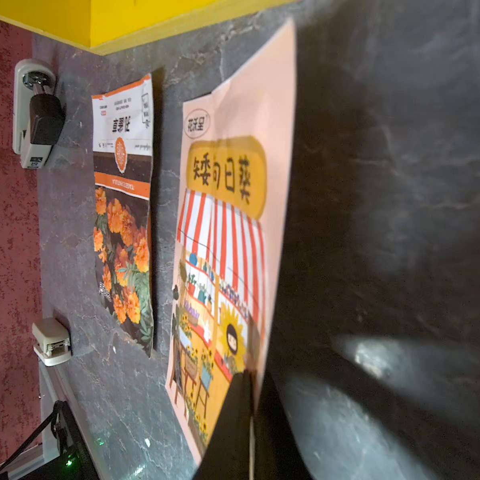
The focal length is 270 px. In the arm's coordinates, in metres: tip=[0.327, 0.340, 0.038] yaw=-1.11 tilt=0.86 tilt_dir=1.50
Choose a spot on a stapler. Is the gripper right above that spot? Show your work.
Stapler: pixel (39, 114)
Going straight down, the gripper lands at: (288, 363)
Offset right in the picture: about -0.310 m
Offset up in the picture: about 0.157 m
Picture right, in the arm's axes = (cos(yaw), sin(yaw)) = (cos(-1.11), sin(-1.11)) = (0.445, -0.896)
Picture up, in the arm's axes = (-sin(yaw), cos(yaw)) = (0.896, 0.445)
Move = offset right * picture right + offset up * picture up = -0.310 * (0.445, -0.896) + 0.157 * (0.896, 0.445) = (0.003, 0.348) m
Goal = tip + move = (0.327, 0.340) + (0.003, 0.348) = (0.330, 0.688) m
Length of the move = sqrt(0.003^2 + 0.348^2) = 0.348 m
Lined up (within 0.02 m)? 0.348 >= 0.02, so no
